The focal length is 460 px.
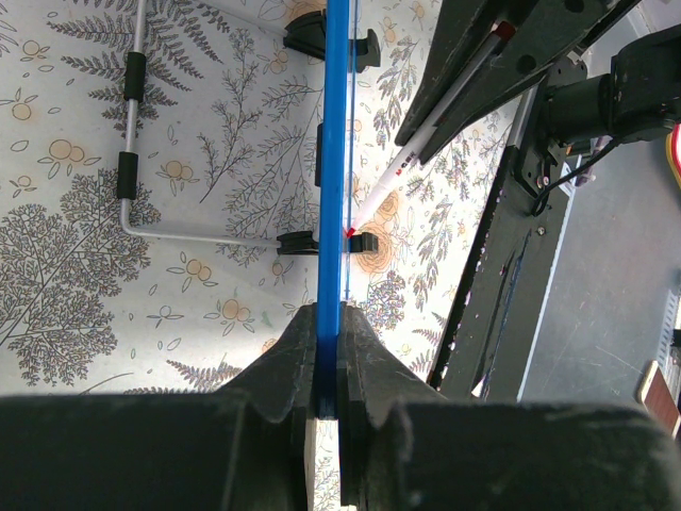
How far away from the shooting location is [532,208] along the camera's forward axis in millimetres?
499

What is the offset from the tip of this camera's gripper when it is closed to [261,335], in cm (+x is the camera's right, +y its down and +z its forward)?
(-5.2, 3.4, 16.2)

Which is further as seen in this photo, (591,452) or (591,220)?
(591,220)

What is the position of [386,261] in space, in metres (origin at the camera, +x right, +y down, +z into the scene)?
(0.038, 0.005, 0.379)

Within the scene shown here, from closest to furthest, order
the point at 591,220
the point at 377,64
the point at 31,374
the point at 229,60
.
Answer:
the point at 31,374 → the point at 229,60 → the point at 377,64 → the point at 591,220

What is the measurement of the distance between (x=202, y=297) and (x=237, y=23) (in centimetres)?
18.2

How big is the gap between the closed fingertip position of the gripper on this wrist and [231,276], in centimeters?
16.5

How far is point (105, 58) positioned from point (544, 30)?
227 mm

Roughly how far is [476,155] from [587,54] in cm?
26.7

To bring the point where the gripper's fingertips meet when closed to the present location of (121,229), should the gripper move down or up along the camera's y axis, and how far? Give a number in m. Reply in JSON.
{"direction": "up", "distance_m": 0.035}

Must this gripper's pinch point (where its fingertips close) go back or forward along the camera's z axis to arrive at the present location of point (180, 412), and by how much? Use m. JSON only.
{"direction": "back", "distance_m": 0.115}

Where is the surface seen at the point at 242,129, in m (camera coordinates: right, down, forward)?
(-0.065, -0.084, 0.304)

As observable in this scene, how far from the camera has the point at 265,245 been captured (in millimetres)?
312

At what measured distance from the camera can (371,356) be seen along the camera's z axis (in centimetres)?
9.7

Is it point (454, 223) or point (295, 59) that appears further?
point (454, 223)

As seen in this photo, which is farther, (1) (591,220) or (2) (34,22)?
(1) (591,220)

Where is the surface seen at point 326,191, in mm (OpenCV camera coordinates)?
(-4, -16, 114)

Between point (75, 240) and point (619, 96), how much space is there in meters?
0.462

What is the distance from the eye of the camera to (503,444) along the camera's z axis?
0.107 ft

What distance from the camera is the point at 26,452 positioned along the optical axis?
1.26 inches

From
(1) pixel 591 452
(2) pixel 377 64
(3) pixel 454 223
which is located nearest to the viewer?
(1) pixel 591 452

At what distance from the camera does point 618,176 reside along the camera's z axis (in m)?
0.625

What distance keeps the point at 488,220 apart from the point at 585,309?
0.716 ft

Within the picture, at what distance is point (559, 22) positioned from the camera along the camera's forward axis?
16.3cm

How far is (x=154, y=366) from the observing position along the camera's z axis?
10.63 inches

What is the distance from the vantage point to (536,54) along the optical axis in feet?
0.581

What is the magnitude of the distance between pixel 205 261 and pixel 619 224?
1.909ft
